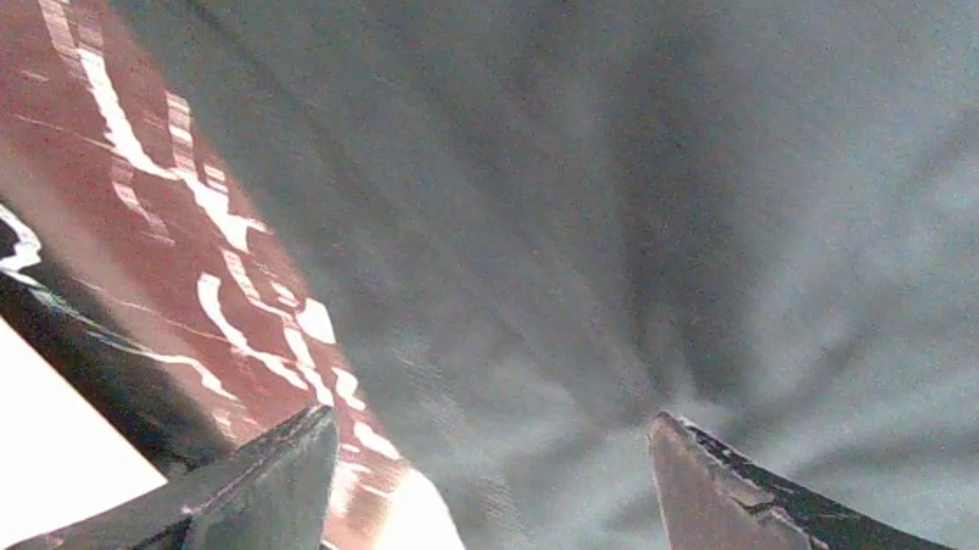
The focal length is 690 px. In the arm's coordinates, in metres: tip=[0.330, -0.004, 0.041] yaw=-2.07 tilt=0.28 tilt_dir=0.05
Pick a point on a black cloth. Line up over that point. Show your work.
Black cloth: at (598, 170)
Going straight down, the gripper lands at: (514, 339)
Error right in the image ≈ 0.018 m
Error up in the image ≈ 0.047 m
Image right, in the arm's axes = (cos(yaw), sin(yaw)) = (cos(-2.07), sin(-2.07)) = (-0.479, -0.878)
Image up, in the arm's axes = (-sin(yaw), cos(yaw)) = (0.878, -0.479)
Move = error right * image right + error up * image up = 0.018 * (-0.479, -0.878) + 0.047 * (0.878, -0.479) = (0.033, -0.038) m
Goal = tip + move = (0.330, -0.004) + (0.033, -0.038) = (0.363, -0.042) m
Distance to move = sqrt(0.033^2 + (-0.038)^2) = 0.050 m
Already lined up (within 0.02 m)? 0.050 >= 0.02, so no
